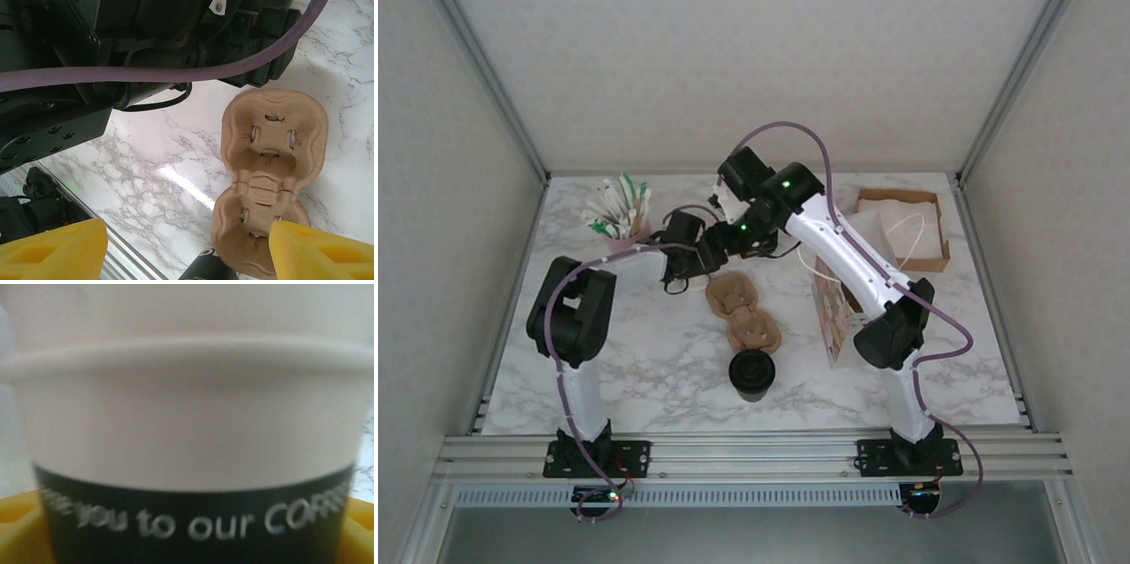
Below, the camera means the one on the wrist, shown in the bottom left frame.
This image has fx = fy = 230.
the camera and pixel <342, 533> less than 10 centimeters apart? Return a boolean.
true
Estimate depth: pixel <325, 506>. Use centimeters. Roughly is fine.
6 centimeters
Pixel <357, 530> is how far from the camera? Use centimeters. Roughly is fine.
6 centimeters
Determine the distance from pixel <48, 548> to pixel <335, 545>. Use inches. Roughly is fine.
3 inches
